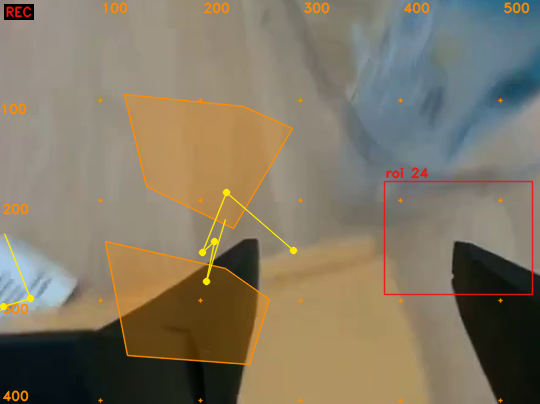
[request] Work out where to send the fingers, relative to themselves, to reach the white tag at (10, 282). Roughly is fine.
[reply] That's 167 millimeters to the left, 56 millimeters down and 67 millimeters forward.
